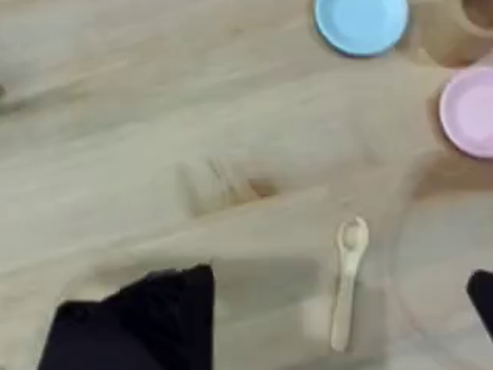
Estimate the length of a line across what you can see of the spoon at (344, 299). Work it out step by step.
Real size ≈ 11.0 cm
Opposite edges: (337, 350), (356, 217)
Size in the image = sqrt((356 - 337)^2 + (350 - 217)^2) = 134 px
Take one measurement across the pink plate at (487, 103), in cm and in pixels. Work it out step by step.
Real size ≈ 7.8 cm
Opposite edges: (487, 67), (487, 157)
Size in the image = 157 - 67 = 90 px
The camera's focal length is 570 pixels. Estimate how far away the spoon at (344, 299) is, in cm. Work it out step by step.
Depth = focal length * real size / size in the image = 570 * 11.0 / 134 = 46.8 cm
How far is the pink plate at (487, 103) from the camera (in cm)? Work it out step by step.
Depth = focal length * real size / size in the image = 570 * 7.8 / 90 = 49.4 cm
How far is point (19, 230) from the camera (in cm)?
46.0
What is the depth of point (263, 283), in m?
0.462
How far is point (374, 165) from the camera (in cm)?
47.6
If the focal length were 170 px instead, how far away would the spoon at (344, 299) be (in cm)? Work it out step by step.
Depth = focal length * real size / size in the image = 170 * 11.0 / 134 = 14.0 cm
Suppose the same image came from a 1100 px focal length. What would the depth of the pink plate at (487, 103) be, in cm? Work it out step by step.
Depth = focal length * real size / size in the image = 1100 * 7.8 / 90 = 95.3 cm
